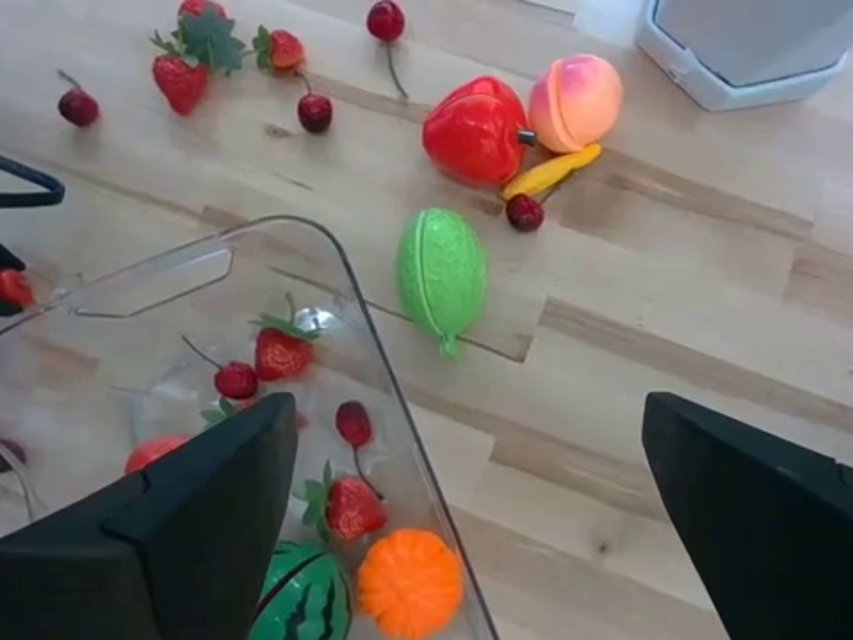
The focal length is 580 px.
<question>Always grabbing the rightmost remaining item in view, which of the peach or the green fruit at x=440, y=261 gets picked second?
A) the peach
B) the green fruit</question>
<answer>B)</answer>
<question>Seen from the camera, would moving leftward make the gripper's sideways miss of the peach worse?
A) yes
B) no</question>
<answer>A)</answer>
